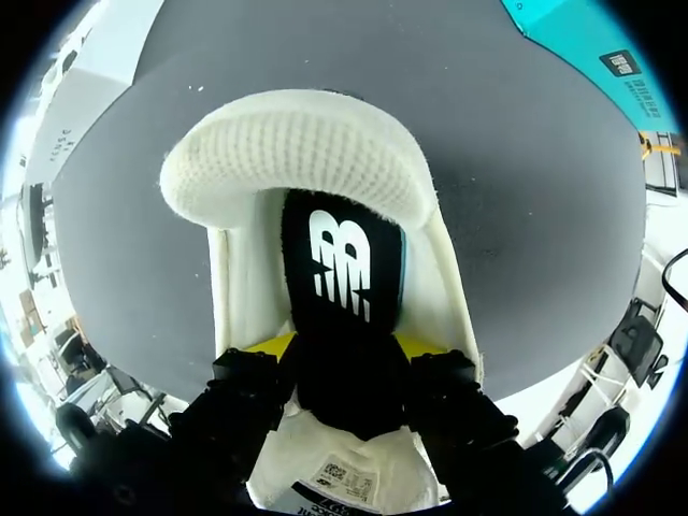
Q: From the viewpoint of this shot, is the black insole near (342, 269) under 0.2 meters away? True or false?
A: true
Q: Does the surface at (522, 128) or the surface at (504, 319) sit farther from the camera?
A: the surface at (504, 319)
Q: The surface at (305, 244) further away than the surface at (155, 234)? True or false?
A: false
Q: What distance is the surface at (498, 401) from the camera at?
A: about 0.193 meters
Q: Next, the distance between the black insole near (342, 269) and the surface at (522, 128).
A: about 0.176 meters
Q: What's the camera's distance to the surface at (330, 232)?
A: about 0.097 meters
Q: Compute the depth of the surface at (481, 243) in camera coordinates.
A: about 0.143 meters
